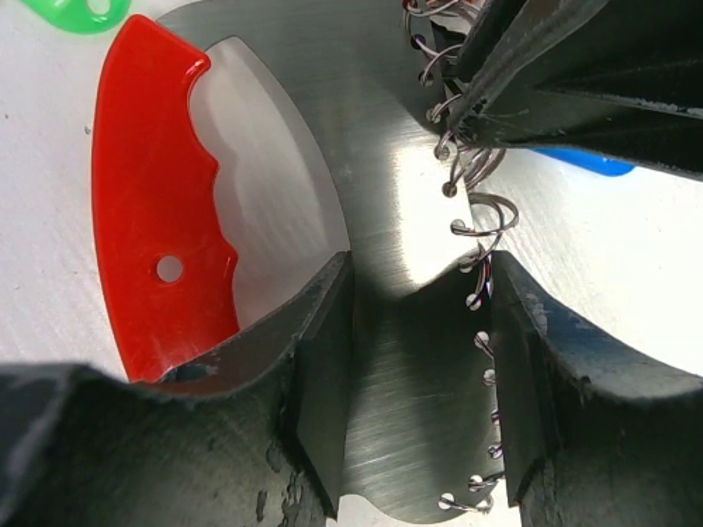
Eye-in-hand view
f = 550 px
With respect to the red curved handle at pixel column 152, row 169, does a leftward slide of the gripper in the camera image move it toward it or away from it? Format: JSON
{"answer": "toward it"}
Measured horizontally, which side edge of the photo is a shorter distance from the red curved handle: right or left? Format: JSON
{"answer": "left"}
